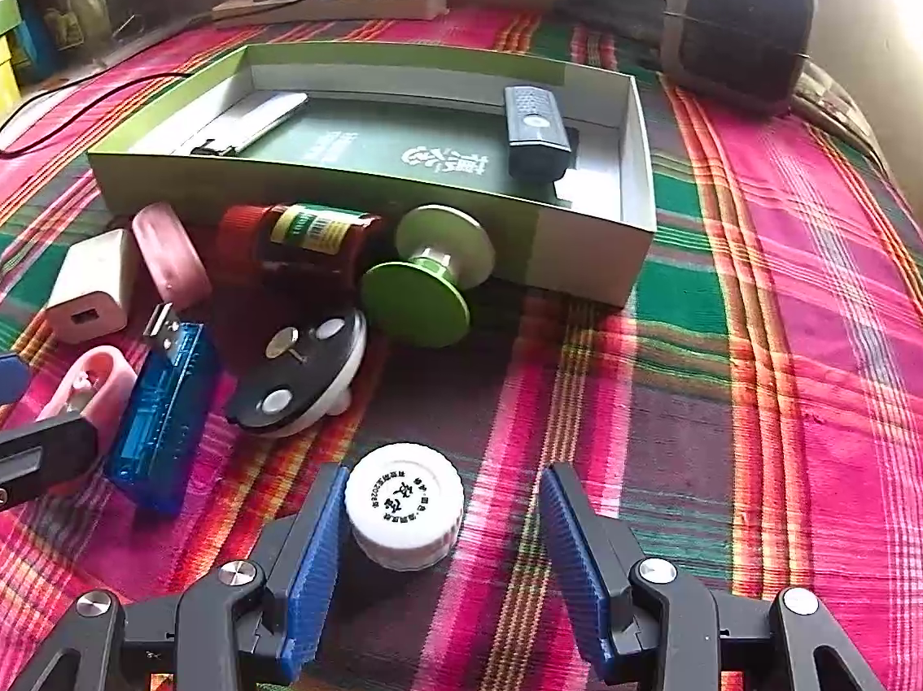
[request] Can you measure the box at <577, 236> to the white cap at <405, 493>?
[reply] 9.5 cm.
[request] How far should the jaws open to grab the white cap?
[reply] 2.6 cm.
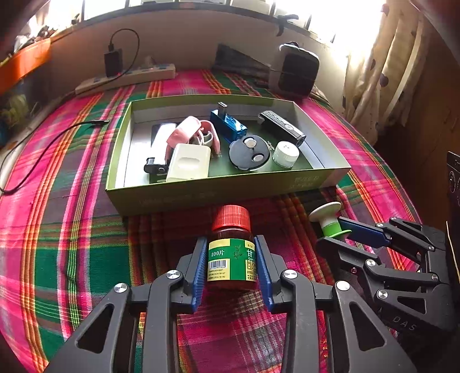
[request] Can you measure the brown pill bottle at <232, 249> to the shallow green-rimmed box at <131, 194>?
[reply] 7.6 cm.
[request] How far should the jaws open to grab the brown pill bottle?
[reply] 2.8 cm.
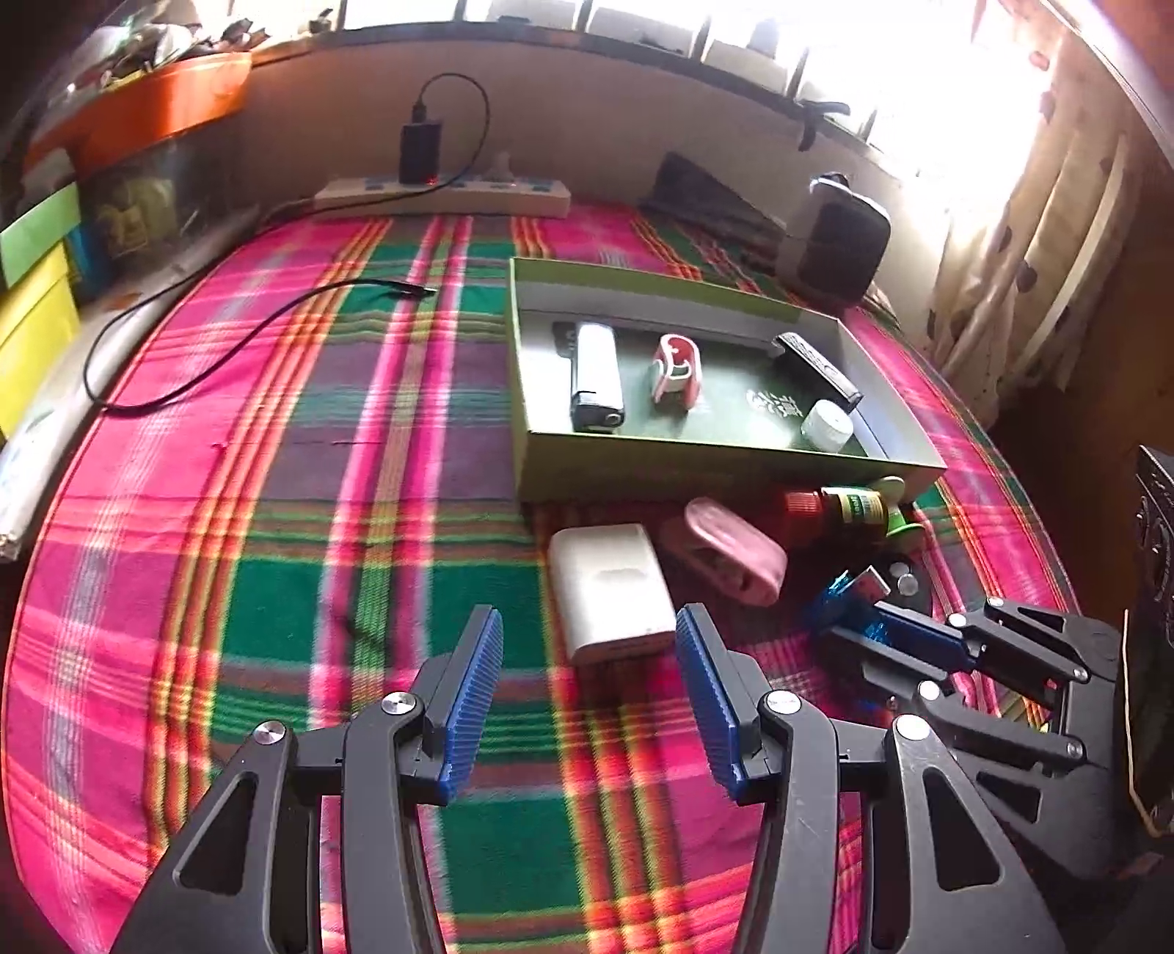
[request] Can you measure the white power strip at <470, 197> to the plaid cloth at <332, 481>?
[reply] 33.7 cm.
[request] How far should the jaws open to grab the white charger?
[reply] 3.3 cm.
